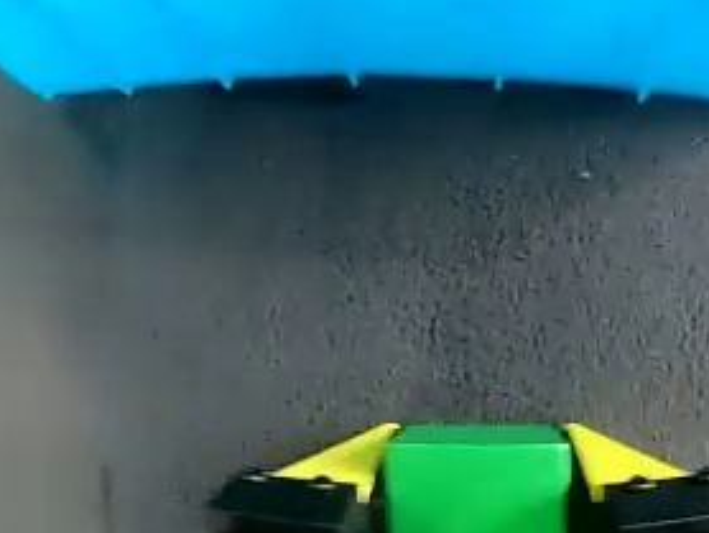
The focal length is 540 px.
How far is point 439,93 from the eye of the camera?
0.123m

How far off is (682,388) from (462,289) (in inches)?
2.08

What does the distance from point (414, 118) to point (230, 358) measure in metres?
0.070

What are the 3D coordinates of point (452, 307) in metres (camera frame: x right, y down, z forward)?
(0.021, 0.009, 0.113)

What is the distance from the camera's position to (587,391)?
0.337 feet

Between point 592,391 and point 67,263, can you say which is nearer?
point 592,391

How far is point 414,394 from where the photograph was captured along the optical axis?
0.112m

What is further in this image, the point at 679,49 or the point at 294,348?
the point at 294,348

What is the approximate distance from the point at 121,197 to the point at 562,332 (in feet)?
0.388

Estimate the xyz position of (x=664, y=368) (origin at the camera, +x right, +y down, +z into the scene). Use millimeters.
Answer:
(64, 23, 99)

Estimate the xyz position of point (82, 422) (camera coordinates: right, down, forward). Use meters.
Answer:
(-0.077, 0.042, 0.131)

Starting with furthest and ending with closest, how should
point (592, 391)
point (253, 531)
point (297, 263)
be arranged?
point (297, 263) > point (592, 391) > point (253, 531)

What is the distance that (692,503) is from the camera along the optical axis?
0.206ft

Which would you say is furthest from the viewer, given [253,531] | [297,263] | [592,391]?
[297,263]

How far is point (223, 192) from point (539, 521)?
10.1 cm

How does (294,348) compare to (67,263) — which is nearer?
(294,348)

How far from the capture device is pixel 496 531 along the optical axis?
8.0cm

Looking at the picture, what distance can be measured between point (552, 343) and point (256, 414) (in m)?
0.068

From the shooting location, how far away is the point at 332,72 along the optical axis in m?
0.127

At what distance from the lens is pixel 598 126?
112 mm

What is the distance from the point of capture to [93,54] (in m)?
0.123

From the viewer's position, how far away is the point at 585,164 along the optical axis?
0.366 ft
